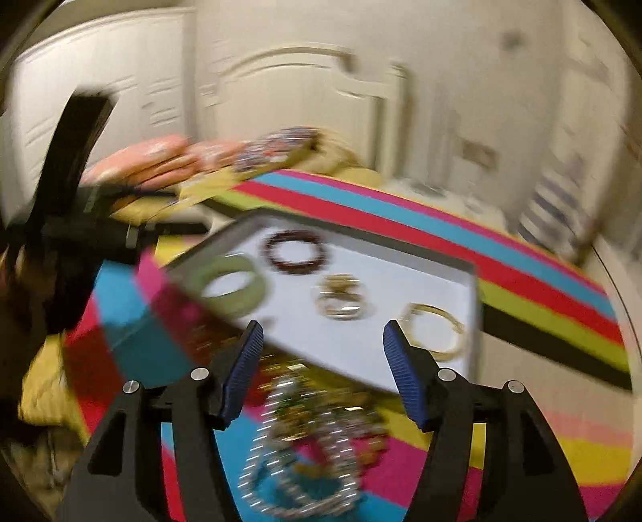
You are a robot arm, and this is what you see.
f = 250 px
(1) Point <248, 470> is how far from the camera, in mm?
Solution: 107 millimeters
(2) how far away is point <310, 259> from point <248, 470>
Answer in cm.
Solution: 22.4 centimeters
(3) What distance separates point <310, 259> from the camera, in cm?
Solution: 28.6 centimeters
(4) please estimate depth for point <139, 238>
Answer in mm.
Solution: 118 millimeters
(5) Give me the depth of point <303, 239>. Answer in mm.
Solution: 313 millimeters
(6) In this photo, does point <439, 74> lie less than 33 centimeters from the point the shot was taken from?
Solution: nope
